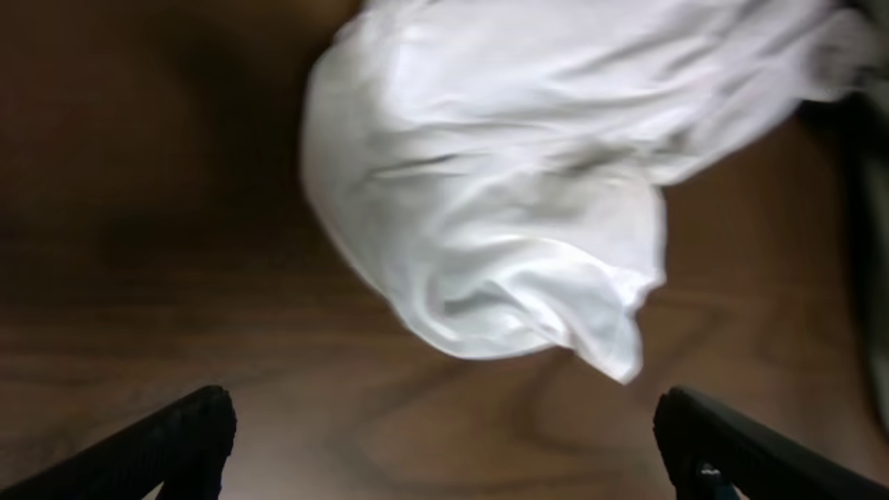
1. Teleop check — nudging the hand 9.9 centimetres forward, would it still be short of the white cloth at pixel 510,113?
yes
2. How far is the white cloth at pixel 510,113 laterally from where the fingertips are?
Should be 0.035 metres to the right.
